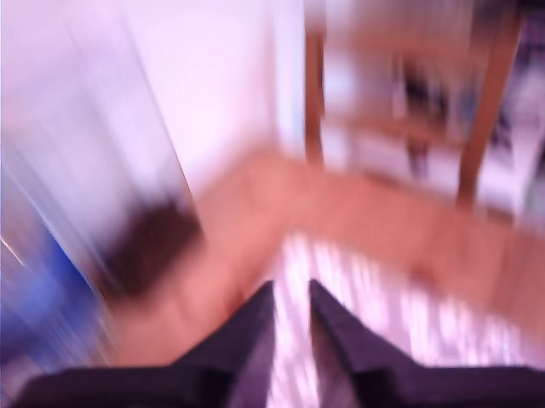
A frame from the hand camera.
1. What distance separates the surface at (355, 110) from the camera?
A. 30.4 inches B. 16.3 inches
A.
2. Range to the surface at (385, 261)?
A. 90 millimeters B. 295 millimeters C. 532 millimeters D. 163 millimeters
C.
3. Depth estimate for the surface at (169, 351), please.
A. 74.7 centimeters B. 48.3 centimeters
B.
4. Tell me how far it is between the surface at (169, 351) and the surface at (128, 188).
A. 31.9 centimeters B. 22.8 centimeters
B.
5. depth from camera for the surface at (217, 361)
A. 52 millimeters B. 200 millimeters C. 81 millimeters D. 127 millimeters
C.
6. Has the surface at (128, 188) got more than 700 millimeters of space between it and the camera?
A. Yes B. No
B.
